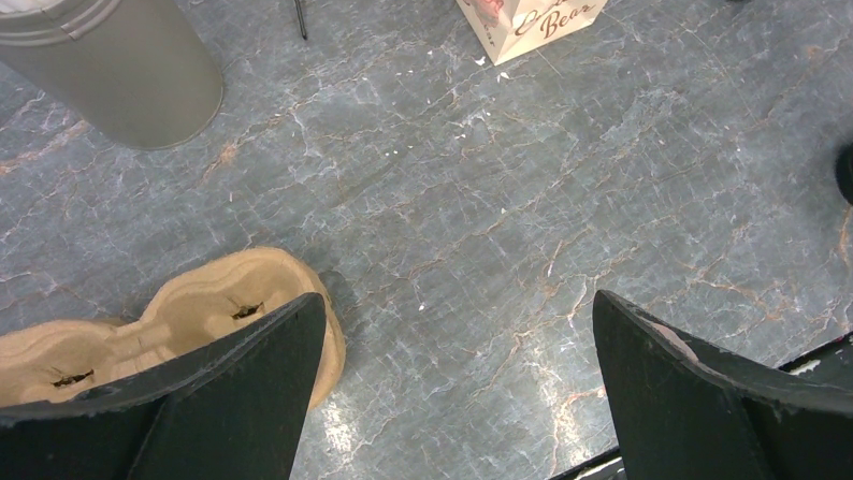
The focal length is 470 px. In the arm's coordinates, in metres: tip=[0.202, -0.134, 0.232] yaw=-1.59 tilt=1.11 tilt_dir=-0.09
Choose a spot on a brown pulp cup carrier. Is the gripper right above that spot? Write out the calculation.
Brown pulp cup carrier: at (64, 357)
Where the gripper would land: (422, 332)
Offset right in the picture ≈ -0.213 m
Offset up in the picture ≈ -0.017 m
Picture right, in the arm's axes = (cos(yaw), sin(yaw)) = (cos(-1.59), sin(-1.59)) = (-0.019, -1.000)
Picture up, in the arm's axes = (-sin(yaw), cos(yaw)) = (1.000, -0.019)
Move = offset right · picture right + offset up · picture up = -0.213 · (-0.019, -1.000) + (-0.017) · (1.000, -0.019) = (-0.013, 0.213) m
New position = tip + move = (0.202, -0.134) + (-0.013, 0.213) = (0.189, 0.079) m
Distance to move = √((-0.013)² + 0.213²) = 0.213 m
Lined up (within 0.02 m)? 0.213 ≥ 0.02, so no
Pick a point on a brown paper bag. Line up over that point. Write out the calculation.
Brown paper bag: at (520, 17)
Where the gripper would land: (422, 332)
Offset right in the picture ≈ 0.072 m
Offset up in the picture ≈ 0.241 m
Picture right, in the arm's axes = (cos(yaw), sin(yaw)) = (cos(-1.59), sin(-1.59)) = (-0.019, -1.000)
Picture up, in the arm's axes = (-sin(yaw), cos(yaw)) = (1.000, -0.019)
Move = offset right · picture right + offset up · picture up = 0.072 · (-0.019, -1.000) + 0.241 · (1.000, -0.019) = (0.240, -0.077) m
New position = tip + move = (0.202, -0.134) + (0.240, -0.077) = (0.442, -0.211) m
Distance to move = √(0.240² + (-0.077)²) = 0.252 m
Lined up before moving (within 0.02 m)? 0.252 ≥ 0.02, so no
